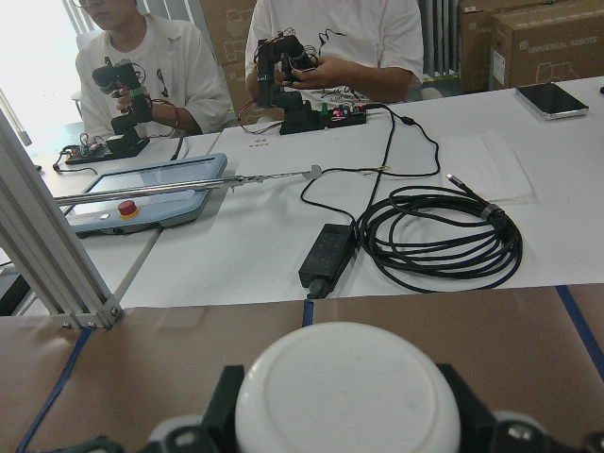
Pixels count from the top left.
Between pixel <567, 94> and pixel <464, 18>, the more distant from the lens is pixel <464, 18>.
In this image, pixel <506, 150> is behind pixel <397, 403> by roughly 645 mm.
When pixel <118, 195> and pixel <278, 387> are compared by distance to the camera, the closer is pixel <278, 387>.
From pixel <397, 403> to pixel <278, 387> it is 31 mm.
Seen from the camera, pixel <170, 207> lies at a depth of 749 mm.
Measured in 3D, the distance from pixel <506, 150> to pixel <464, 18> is 2238 mm.
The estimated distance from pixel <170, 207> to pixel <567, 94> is 794 mm.
